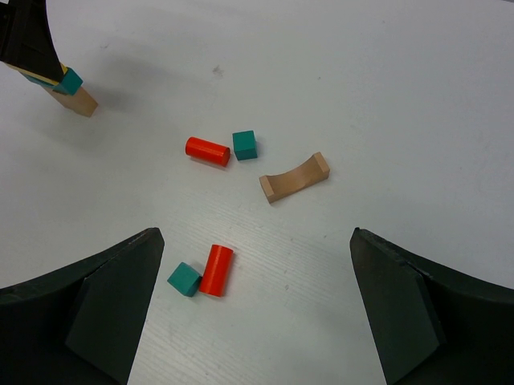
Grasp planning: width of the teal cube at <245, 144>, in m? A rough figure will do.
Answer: Best guess: 0.03 m.
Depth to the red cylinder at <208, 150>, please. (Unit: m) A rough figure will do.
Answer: Somewhere near 0.37 m.
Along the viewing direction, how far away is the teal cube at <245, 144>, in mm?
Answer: 365 mm.
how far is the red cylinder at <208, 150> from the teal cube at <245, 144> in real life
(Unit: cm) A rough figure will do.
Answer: My estimate is 4 cm.
